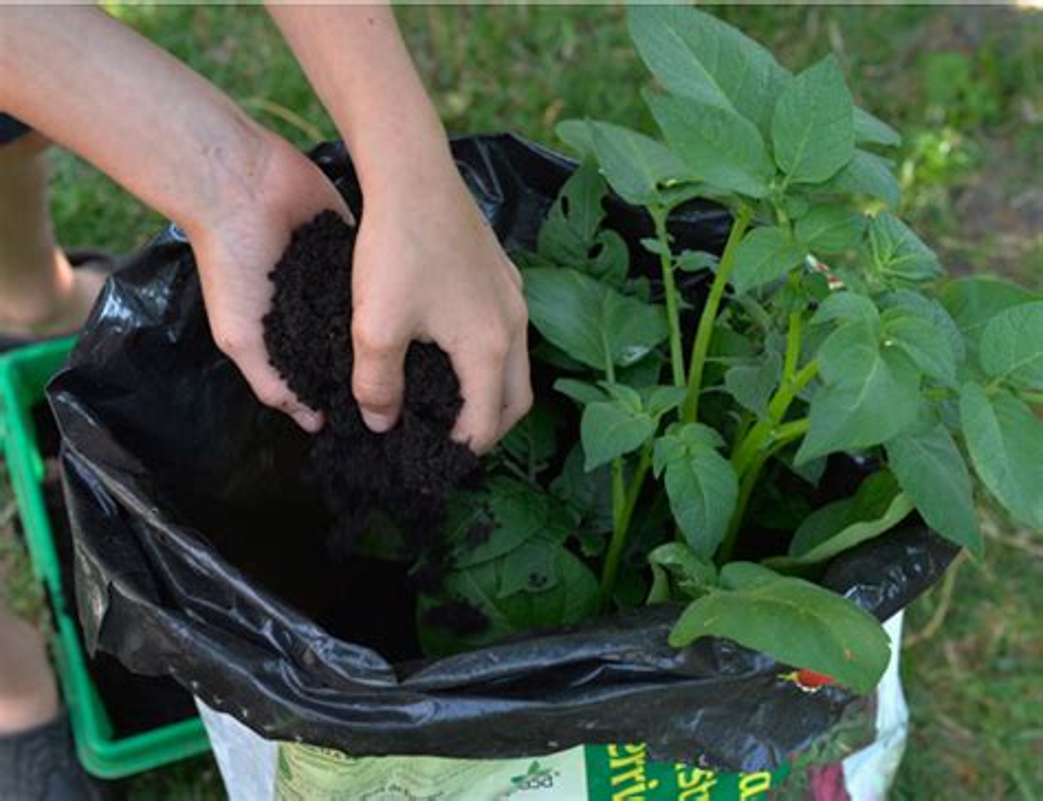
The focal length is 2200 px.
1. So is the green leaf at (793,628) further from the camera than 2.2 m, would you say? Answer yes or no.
no
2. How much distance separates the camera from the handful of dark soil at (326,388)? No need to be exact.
Measured from the camera, the handful of dark soil at (326,388) is 1.07 m away.
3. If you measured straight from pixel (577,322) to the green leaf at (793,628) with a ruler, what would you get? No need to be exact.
The segment joining pixel (577,322) and the green leaf at (793,628) has a length of 0.24 m.
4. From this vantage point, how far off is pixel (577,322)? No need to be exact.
The z-distance from the camera to pixel (577,322) is 1.11 m.
